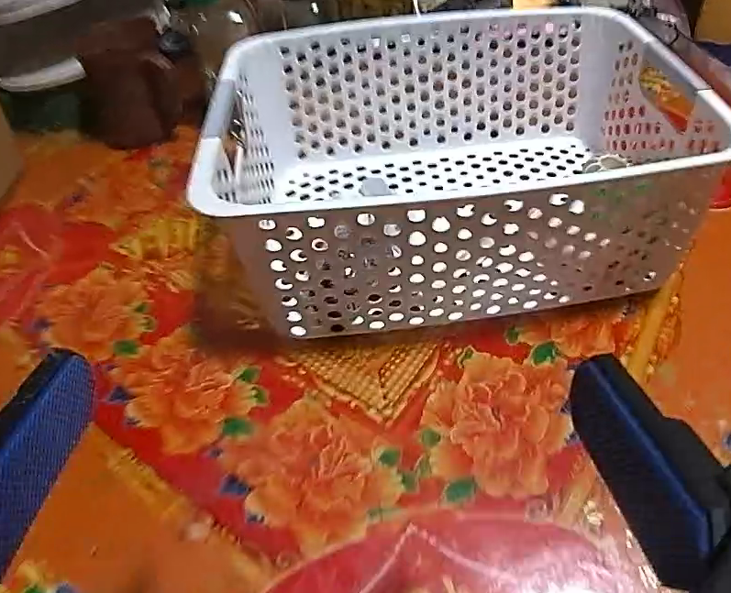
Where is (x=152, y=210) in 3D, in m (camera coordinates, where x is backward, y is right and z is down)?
(-0.447, -0.179, -0.069)

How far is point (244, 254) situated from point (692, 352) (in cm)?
27.6

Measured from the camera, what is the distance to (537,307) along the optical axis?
333 millimetres

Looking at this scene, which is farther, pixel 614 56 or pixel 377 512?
pixel 614 56

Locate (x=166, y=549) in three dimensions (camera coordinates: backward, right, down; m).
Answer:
(-0.265, -0.101, 0.139)

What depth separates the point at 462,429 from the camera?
0.30m

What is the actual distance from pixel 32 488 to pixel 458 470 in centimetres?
23.8

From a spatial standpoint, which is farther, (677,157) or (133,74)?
(133,74)

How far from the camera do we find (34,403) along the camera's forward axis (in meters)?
0.09

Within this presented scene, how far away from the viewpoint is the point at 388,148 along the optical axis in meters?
0.45

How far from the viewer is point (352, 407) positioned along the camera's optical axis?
320 mm

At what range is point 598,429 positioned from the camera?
102 mm

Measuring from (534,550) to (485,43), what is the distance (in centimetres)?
34.9

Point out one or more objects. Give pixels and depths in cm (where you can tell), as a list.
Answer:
- white perforated plastic basket (466, 172)
- orange-red floral cover (348, 483): 28.9 cm

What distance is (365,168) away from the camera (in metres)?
0.45

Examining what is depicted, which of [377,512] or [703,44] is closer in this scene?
[377,512]

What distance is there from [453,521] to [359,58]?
323 millimetres

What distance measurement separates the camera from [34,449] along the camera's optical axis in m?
0.09
